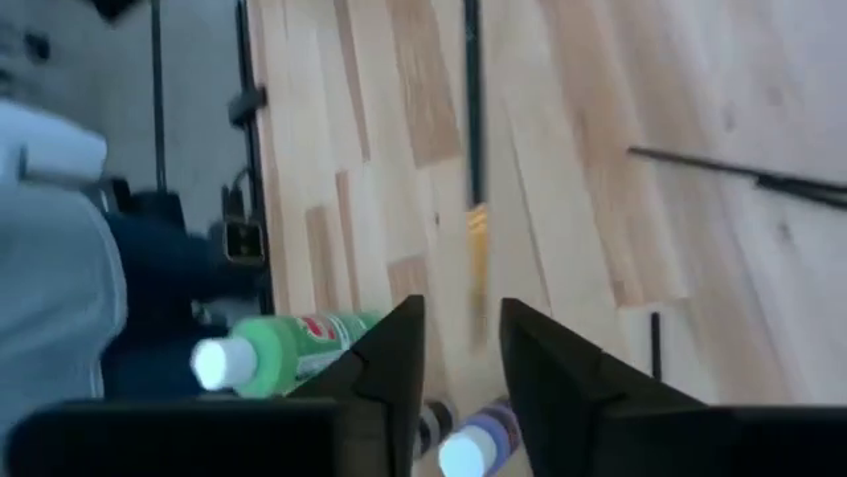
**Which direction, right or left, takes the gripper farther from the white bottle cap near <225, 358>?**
right

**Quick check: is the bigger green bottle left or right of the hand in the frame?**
left

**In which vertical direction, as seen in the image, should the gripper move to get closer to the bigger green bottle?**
down

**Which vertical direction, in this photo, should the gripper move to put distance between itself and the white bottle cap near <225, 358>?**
up

